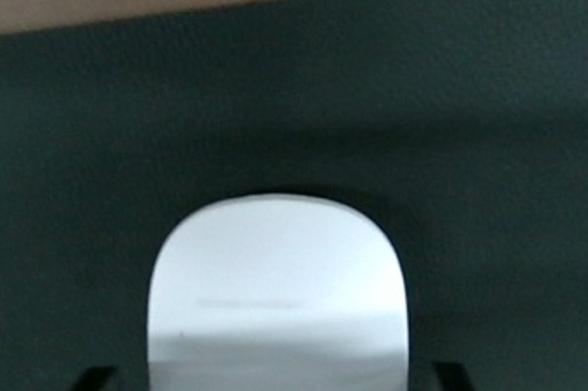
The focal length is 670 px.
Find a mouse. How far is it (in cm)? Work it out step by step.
Pixel: (276, 317)
Edges: (149, 367), (407, 367)
Apparent size = 407 - 149 = 258 px
Real size ≈ 5.8 cm
Depth = focal length × real size / apparent size = 670 × 5.8 / 258 = 15.1 cm
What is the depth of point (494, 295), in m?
0.165
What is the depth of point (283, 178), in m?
0.156
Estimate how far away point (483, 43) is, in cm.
14.5
